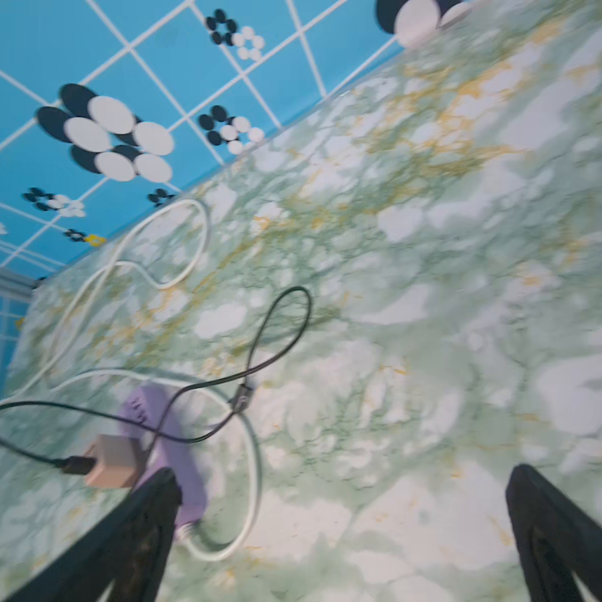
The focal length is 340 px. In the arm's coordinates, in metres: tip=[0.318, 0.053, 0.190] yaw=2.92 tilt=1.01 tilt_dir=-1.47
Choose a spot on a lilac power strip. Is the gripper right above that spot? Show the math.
Lilac power strip: pixel (146, 404)
Spot straight below the gripper: (449, 483)
Error right in the image ≈ -0.318 m
Error up in the image ≈ 0.069 m
Image right, in the arm's axes = (cos(yaw), sin(yaw)) = (cos(2.92), sin(2.92)) = (-0.976, 0.220)
Image up, in the arm's axes = (-sin(yaw), cos(yaw)) = (-0.220, -0.976)
Move = error right × image right + error up × image up = -0.318 × (-0.976, 0.220) + 0.069 × (-0.220, -0.976) = (0.295, -0.137) m
New position = tip + move = (0.318, 0.053) + (0.295, -0.137) = (0.613, -0.084) m
Length of the move = √(0.295² + (-0.137)²) = 0.325 m
Lined up (within 0.02 m)? 0.325 ≥ 0.02, so no
